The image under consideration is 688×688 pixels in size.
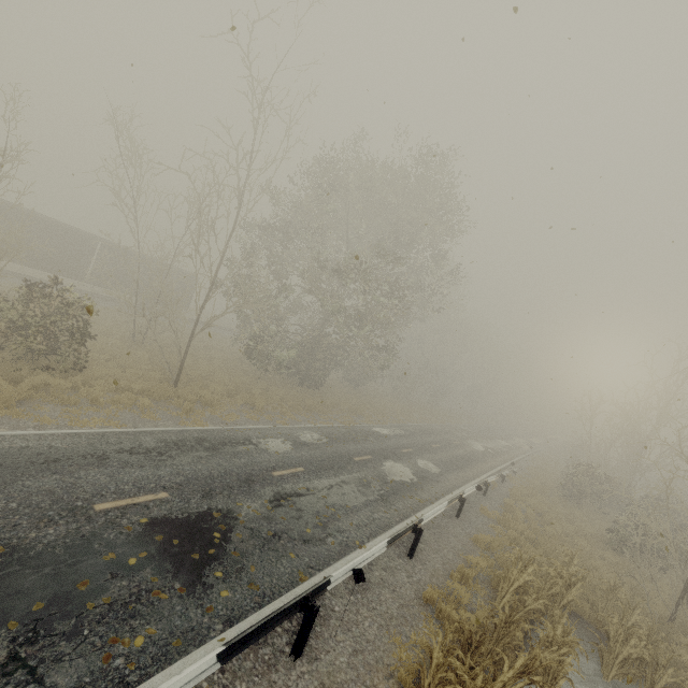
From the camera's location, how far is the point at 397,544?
10289mm

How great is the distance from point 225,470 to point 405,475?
879 cm

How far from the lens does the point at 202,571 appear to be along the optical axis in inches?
255

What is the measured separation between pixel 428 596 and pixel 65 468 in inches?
356

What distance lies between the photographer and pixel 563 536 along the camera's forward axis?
1625 centimetres

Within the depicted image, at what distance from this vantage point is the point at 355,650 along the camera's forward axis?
6336 mm

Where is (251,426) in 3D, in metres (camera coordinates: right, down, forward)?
(-4.03, 3.56, 14.91)

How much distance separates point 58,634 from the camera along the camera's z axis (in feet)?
15.2

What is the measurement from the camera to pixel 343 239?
2316 centimetres

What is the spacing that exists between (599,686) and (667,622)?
499 cm

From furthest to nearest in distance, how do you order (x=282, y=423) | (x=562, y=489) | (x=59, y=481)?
(x=562, y=489) > (x=282, y=423) > (x=59, y=481)

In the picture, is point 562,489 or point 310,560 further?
point 562,489

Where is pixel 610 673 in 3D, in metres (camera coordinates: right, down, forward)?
(6.50, 8.04, 8.40)

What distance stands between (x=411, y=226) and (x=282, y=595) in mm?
20717

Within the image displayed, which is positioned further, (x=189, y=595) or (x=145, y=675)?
(x=189, y=595)

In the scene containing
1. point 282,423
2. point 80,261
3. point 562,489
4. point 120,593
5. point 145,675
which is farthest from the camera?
point 80,261

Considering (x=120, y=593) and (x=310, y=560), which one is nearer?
(x=120, y=593)

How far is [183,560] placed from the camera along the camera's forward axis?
21.5 ft

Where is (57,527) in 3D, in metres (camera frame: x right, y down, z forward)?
(-5.14, 3.29, 6.17)

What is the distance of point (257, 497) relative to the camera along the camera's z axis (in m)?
9.52

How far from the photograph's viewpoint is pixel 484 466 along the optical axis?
946 inches

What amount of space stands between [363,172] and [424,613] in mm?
21638
